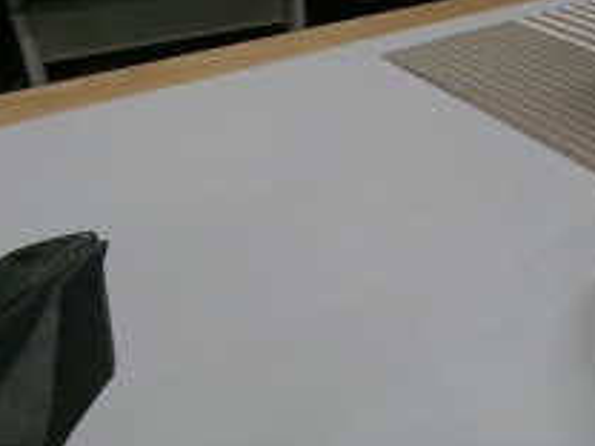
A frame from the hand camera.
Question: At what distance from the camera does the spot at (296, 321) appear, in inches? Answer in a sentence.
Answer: It's roughly 10.1in from the lens.

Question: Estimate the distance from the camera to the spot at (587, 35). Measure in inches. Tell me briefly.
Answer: Close to 20.0in.

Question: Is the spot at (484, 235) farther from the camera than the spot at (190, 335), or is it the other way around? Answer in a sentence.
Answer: I'd go with the spot at (484, 235).

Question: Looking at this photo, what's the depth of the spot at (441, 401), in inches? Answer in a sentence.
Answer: The depth is 8.6in.

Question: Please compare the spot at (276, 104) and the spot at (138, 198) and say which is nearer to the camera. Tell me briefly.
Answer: Should be the spot at (138, 198).

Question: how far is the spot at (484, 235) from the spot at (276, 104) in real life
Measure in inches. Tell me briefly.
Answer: Roughly 7.2in.

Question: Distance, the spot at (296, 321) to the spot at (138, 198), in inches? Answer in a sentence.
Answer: The distance is about 4.9in.

